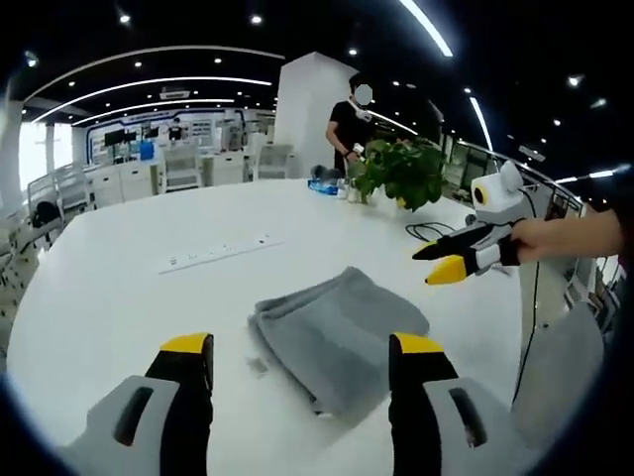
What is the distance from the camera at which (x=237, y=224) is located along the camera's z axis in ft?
1.775

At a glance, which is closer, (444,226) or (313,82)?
(444,226)

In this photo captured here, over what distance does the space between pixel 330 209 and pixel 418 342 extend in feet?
2.188

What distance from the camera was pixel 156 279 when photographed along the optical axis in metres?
0.301

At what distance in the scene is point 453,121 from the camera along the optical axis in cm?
370.1

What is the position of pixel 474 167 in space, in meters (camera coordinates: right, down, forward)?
(4.703, -2.112, 4.355)

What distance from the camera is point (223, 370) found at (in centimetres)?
19.2

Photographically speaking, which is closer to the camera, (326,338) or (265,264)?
(326,338)

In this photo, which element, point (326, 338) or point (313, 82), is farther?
point (313, 82)

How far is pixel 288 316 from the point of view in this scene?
26.2 cm

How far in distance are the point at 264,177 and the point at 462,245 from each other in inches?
100.32

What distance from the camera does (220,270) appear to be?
1.178 ft

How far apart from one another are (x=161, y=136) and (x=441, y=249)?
363.7 cm

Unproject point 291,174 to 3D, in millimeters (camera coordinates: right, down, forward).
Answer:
(-264, -982, 2974)

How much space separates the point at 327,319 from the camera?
0.850 ft

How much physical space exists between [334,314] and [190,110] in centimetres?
688.9

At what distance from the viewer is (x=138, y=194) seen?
176.3 centimetres

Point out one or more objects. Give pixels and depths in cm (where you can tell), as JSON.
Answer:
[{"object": "white power strip", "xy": [219, 251], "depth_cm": 41.3}, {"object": "potted plant", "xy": [401, 175], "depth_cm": 63.6}, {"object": "person", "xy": [348, 120], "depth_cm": 144.8}, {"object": "white table", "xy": [109, 297]}, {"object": "blue box", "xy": [321, 186], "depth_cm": 93.4}, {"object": "grey towel", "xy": [336, 328], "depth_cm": 24.8}]
